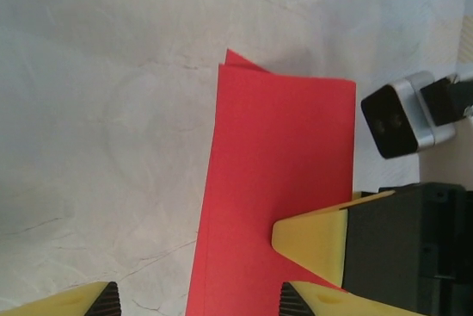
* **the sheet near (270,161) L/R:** Right.
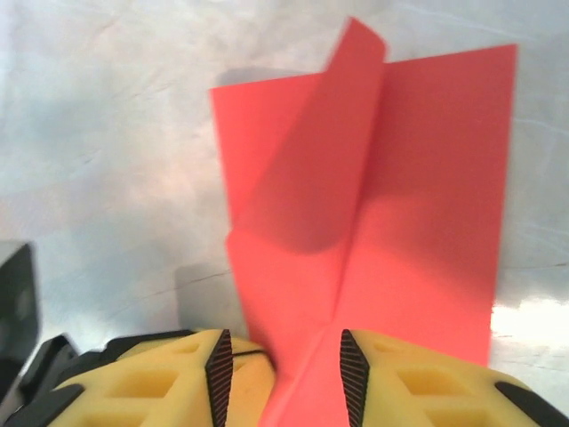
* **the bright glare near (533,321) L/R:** Right.
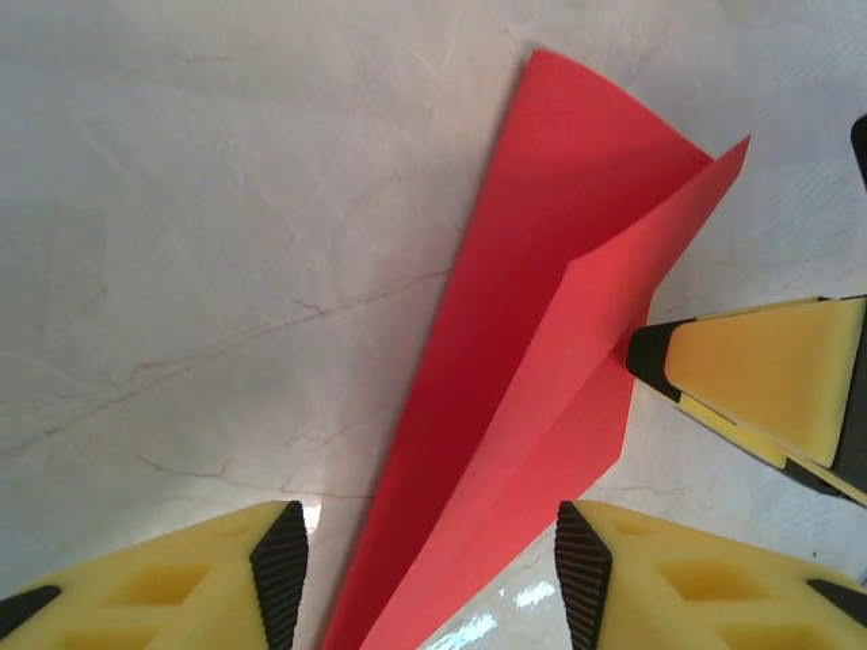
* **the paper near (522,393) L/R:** Right.
